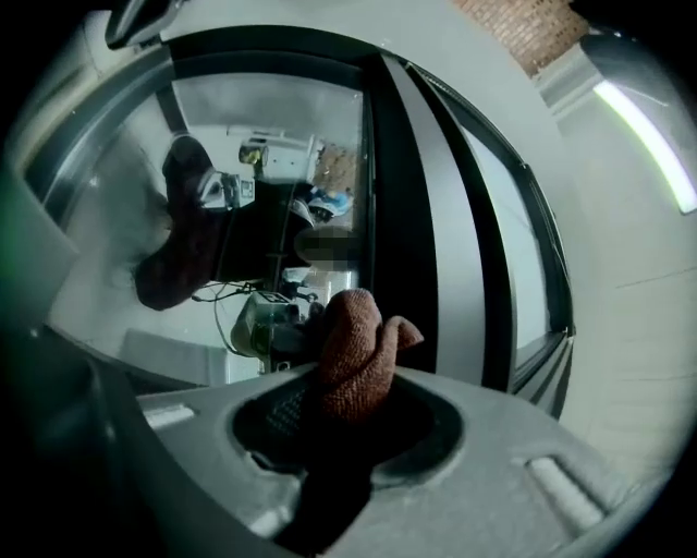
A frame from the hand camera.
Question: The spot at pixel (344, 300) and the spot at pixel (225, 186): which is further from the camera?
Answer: the spot at pixel (225, 186)

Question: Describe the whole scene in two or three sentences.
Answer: A round fisheye view shows a grey gripper in the foreground with a bunched piece of cloth at its centre. Behind it is a dark-framed glass panel, with a person in dark clothing and some equipment and cables showing in the glass. A bright strip light and a patch of brickwork can be seen toward the upper right.

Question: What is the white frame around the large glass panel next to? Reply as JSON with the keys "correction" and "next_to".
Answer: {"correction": "The frame around the large glass panel is black, not white.", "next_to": "a light grey vertical strip"}

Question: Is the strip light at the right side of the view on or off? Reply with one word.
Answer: On

